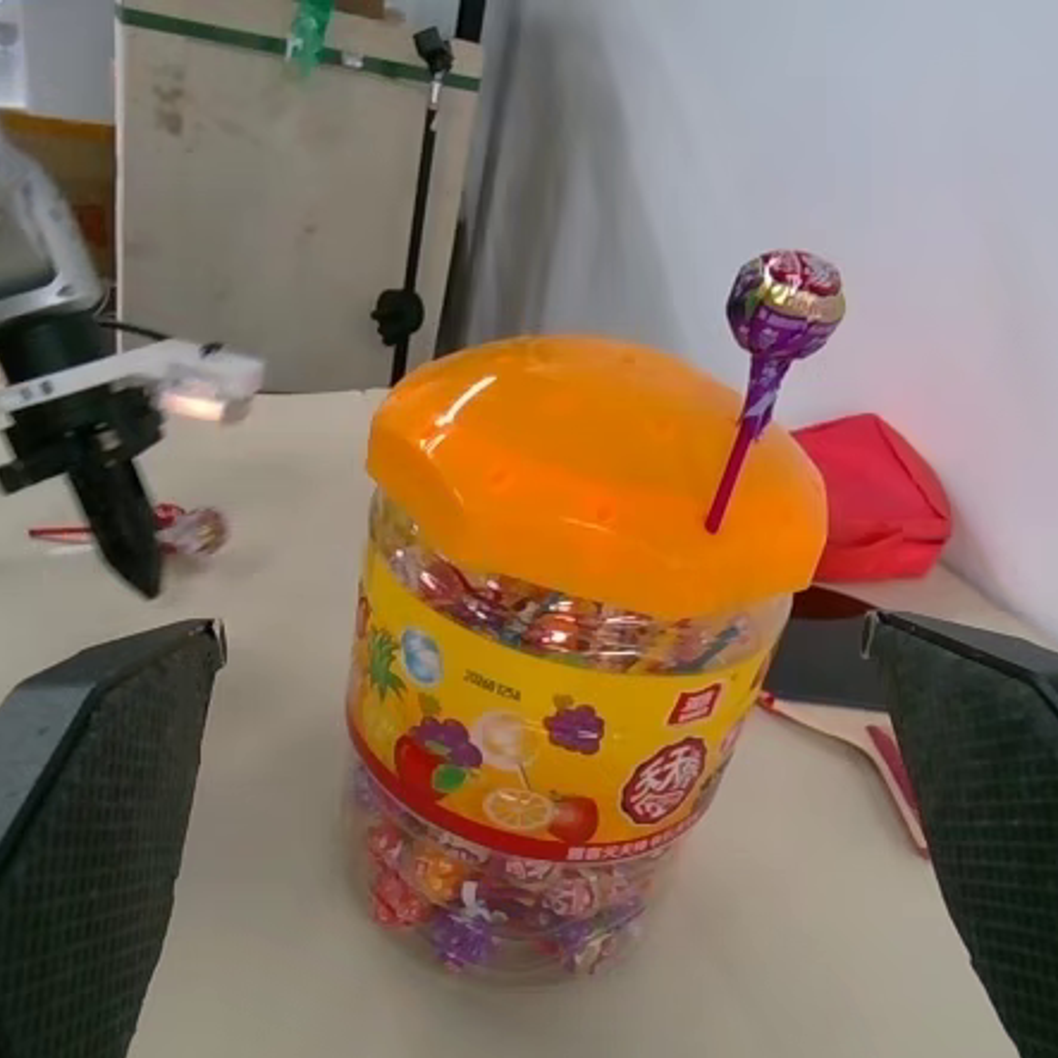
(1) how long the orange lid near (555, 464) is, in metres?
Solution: 0.14m
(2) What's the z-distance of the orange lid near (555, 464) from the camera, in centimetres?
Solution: 26cm
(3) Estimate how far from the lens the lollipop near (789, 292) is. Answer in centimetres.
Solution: 22cm
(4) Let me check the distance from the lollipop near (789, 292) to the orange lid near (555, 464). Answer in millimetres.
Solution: 75mm
